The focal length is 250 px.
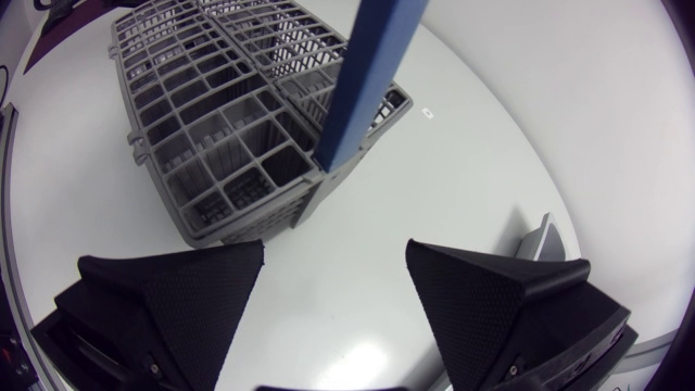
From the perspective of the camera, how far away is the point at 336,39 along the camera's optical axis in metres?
0.152

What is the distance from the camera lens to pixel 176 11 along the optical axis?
0.427 feet

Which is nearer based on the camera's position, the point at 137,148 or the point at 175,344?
the point at 175,344

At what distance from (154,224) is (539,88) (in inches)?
26.28

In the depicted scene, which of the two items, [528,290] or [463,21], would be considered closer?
[528,290]

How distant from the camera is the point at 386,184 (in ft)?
0.864

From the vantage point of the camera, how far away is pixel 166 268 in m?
0.047

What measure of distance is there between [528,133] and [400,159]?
409mm

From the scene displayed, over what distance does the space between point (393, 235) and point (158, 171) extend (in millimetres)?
213

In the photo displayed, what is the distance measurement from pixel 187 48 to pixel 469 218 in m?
0.338

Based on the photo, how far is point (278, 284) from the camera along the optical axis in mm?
192

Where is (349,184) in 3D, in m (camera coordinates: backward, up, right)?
(-0.250, -0.001, 0.012)

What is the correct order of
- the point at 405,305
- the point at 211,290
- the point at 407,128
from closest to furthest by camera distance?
the point at 211,290
the point at 405,305
the point at 407,128

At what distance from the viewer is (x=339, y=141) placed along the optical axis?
0.087 m

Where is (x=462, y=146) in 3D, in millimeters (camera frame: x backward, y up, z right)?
(-332, 55, 185)

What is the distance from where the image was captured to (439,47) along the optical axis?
45.6cm

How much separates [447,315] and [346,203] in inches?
6.94

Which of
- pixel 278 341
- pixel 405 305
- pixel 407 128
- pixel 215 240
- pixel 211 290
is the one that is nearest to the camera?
pixel 211 290

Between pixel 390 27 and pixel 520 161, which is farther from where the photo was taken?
pixel 520 161

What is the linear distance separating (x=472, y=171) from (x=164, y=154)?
1.166ft

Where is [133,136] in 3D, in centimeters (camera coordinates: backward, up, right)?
(-8.6, 2.2, -9.8)

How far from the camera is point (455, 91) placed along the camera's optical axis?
391mm

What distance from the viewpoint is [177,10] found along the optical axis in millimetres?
130
